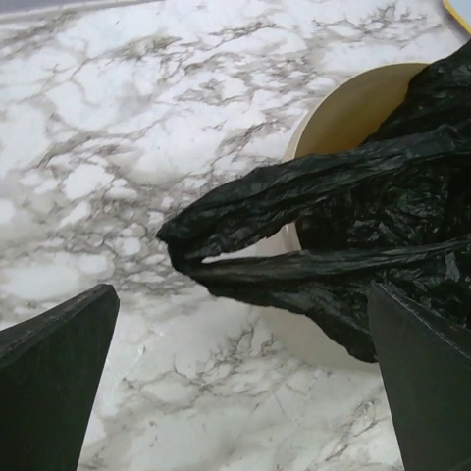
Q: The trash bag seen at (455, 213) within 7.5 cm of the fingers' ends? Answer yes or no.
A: no
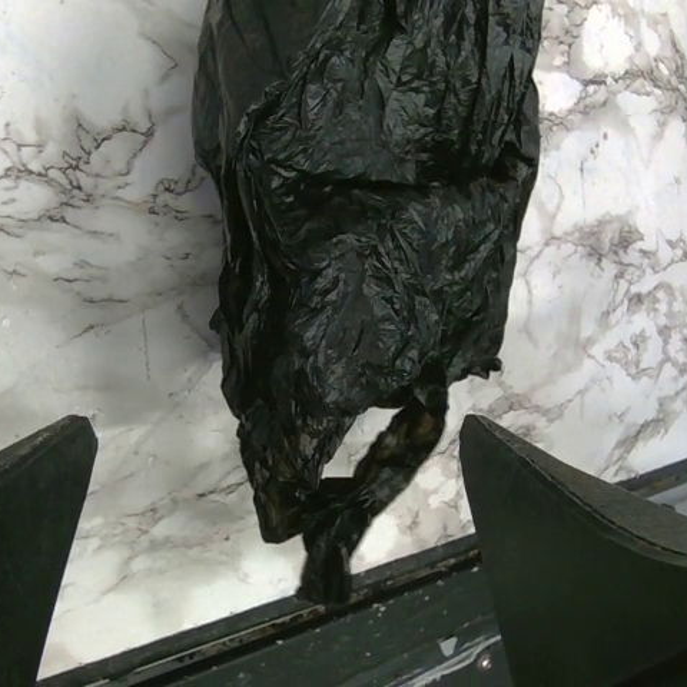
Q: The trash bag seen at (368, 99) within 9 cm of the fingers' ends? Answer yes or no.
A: no
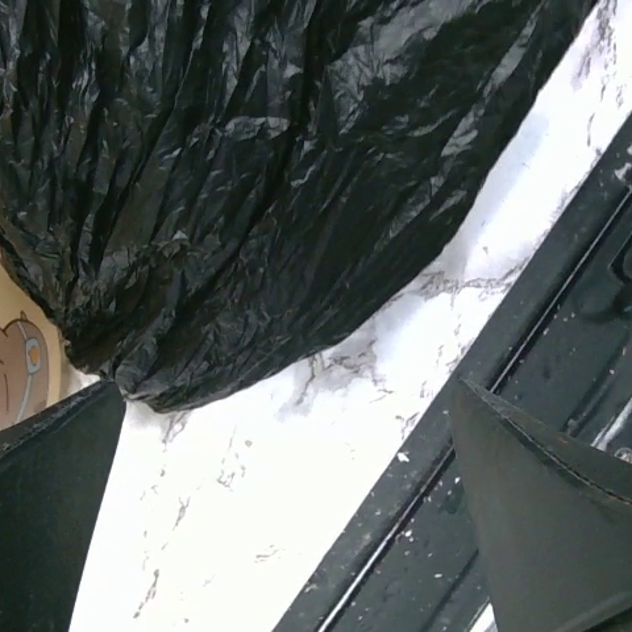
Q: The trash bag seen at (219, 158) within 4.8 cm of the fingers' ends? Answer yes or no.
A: no
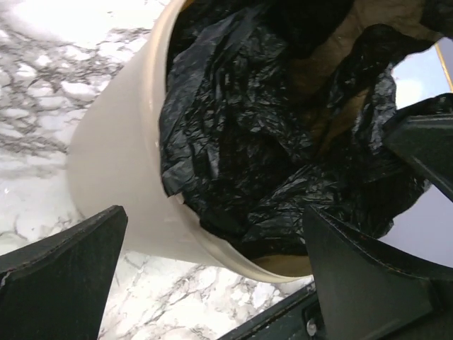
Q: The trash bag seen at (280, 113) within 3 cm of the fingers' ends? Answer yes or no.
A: no
